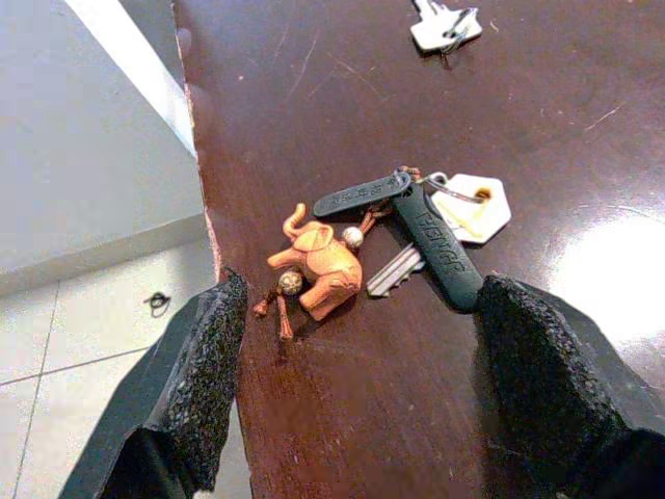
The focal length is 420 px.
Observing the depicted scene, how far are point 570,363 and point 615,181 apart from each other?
0.07 meters

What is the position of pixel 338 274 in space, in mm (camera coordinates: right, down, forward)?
(1, 7, 111)

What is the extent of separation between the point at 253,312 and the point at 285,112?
0.09m

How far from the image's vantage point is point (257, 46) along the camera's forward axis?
0.650 feet

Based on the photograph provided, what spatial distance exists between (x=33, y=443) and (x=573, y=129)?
1071mm

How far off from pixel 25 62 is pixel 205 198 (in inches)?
23.70

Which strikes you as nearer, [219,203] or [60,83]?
[219,203]

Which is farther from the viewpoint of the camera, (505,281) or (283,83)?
(283,83)

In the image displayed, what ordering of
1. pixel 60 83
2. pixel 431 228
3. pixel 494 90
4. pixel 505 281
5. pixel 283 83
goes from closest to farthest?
pixel 505 281
pixel 431 228
pixel 494 90
pixel 283 83
pixel 60 83

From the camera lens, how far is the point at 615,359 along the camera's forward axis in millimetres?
73

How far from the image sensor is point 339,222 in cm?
13.4

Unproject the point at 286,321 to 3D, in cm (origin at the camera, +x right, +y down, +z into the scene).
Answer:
(-1.4, 2.1, 12.1)

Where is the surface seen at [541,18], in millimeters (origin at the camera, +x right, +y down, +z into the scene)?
(77, -85, 154)

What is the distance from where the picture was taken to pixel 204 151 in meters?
0.17

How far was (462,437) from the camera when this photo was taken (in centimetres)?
9.7

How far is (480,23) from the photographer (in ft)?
0.53

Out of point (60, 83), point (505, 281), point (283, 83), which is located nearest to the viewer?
point (505, 281)

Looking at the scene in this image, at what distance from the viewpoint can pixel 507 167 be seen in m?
0.13

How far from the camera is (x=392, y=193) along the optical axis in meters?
0.13

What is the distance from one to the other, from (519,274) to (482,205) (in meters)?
0.02

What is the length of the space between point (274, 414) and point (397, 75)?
128mm

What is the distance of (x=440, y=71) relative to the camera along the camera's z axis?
0.16 metres
